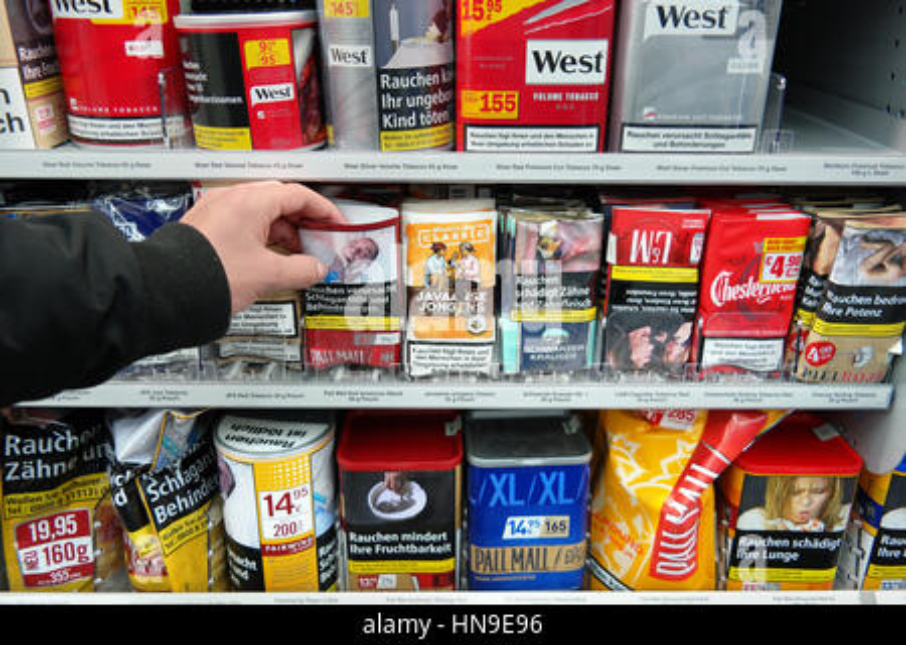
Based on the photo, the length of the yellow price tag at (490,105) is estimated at 4.7 centimeters.
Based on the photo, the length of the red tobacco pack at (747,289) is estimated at 14.1 centimeters.
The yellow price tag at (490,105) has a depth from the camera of 78.1 centimeters.
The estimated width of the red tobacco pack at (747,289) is 8.2 centimeters.
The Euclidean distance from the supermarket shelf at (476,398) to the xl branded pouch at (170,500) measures 30.7 centimeters.
